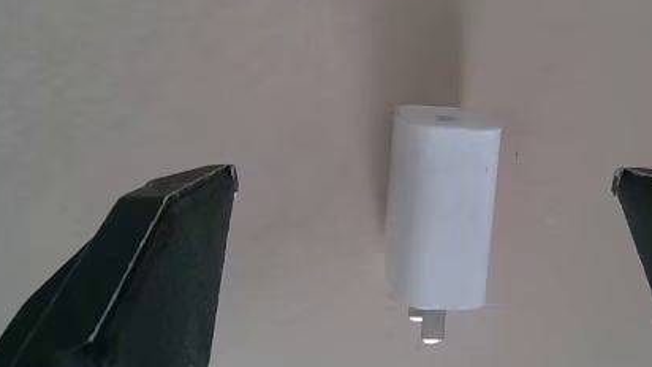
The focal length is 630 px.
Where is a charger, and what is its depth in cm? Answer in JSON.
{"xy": [443, 206], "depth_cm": 15.2}
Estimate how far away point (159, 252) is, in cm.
7.0
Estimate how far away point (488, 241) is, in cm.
15.6
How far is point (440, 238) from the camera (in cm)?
15.4
